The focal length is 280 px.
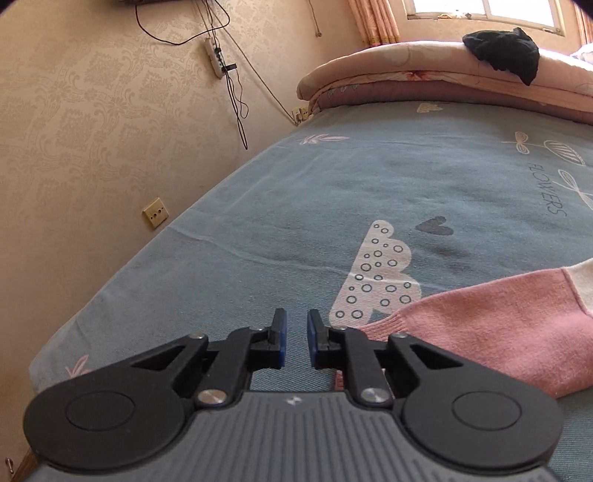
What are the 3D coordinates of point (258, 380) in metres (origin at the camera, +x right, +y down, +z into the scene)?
(-0.026, 0.096, 0.188)

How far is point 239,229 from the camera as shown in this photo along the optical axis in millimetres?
352

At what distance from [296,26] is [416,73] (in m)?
1.348

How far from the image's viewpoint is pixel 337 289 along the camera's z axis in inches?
9.44

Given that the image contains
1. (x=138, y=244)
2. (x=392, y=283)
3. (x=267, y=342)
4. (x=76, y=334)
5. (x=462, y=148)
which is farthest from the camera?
(x=138, y=244)

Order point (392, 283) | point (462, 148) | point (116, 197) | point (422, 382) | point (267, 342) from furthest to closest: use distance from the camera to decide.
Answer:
point (116, 197) → point (462, 148) → point (392, 283) → point (267, 342) → point (422, 382)

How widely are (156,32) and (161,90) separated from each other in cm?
27.5

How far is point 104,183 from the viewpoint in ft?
2.517

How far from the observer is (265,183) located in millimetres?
442

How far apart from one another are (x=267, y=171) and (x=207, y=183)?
737mm

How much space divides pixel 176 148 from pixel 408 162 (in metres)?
0.911

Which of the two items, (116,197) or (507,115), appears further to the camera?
(116,197)

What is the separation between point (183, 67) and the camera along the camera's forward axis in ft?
2.940

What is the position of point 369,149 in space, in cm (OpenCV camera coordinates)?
(13.7, -18.1, 46.1)

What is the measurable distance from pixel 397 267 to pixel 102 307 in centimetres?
36.0

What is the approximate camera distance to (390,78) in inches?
25.88

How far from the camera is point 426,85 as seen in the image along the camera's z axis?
0.613 metres

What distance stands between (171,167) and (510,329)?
111.1cm

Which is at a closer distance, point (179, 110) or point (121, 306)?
point (121, 306)

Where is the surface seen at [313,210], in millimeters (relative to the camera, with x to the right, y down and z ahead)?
(25, -50, 345)

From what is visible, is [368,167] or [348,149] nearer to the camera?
[368,167]

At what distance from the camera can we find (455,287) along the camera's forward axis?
0.668 ft

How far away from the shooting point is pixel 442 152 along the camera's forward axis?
0.391 meters
